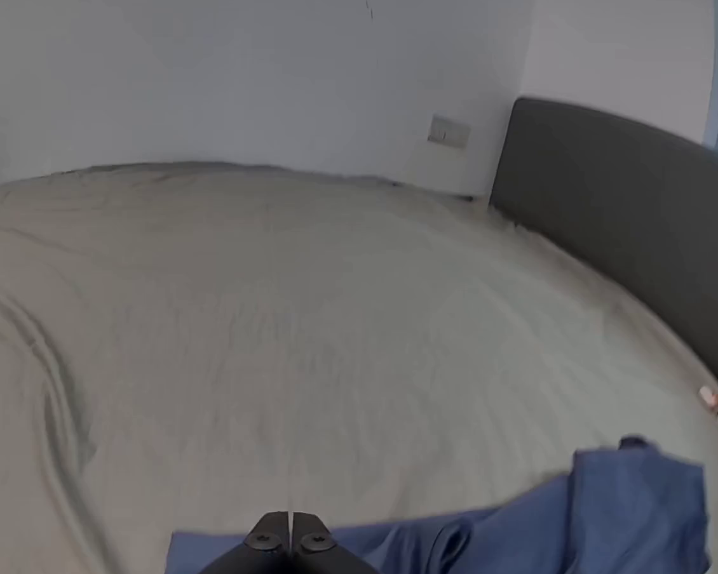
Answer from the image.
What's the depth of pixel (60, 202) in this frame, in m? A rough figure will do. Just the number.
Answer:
0.70
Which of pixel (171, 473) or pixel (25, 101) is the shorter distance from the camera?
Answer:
pixel (171, 473)
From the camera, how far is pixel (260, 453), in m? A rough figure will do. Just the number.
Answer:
0.24
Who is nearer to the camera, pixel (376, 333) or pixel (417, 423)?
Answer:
pixel (417, 423)
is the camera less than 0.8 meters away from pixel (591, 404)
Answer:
yes
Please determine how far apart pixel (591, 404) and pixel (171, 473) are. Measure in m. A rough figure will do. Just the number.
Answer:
0.49
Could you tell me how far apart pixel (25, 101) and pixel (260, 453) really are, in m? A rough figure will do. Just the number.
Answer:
1.46
